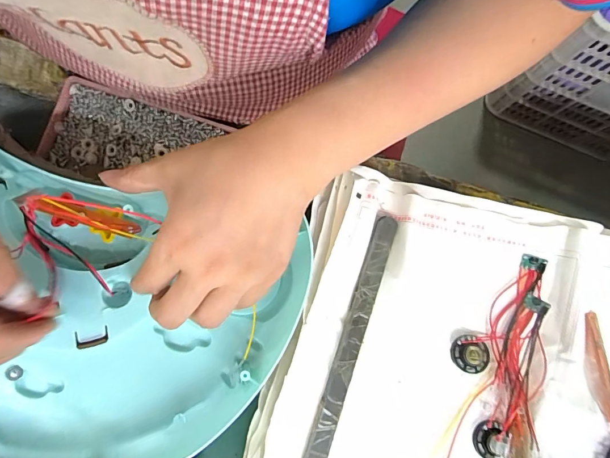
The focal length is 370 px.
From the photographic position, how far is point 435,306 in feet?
0.978

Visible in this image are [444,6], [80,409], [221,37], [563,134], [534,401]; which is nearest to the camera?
[221,37]

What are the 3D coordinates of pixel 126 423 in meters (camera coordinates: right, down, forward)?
(-0.117, 0.128, 0.236)

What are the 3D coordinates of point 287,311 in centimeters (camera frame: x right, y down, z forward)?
(-1.2, 5.4, 24.2)

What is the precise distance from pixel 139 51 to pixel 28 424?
0.814 feet

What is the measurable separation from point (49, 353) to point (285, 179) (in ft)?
0.675

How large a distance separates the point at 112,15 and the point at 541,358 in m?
0.345

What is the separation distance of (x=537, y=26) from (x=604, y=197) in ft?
3.585

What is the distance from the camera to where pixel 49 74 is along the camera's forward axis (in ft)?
1.034

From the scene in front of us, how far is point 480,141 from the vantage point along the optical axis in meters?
1.086

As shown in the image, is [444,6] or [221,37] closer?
[221,37]

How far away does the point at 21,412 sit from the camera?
0.236 meters

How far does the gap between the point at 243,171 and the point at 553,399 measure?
0.277 metres

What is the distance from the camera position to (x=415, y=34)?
0.651 ft

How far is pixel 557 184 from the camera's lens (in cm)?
106.6

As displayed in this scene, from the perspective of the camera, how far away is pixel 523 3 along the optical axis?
0.195 meters

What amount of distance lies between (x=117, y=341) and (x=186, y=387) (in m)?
0.057

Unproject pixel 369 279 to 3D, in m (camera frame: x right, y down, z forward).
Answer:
(0.050, 0.040, 0.297)

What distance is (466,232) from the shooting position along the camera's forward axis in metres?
0.307

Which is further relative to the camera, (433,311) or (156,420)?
(433,311)

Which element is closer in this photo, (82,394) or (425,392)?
(82,394)

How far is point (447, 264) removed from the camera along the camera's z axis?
30.3 cm

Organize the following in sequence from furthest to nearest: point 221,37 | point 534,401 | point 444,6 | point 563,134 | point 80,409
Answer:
point 563,134 > point 534,401 > point 80,409 > point 444,6 > point 221,37
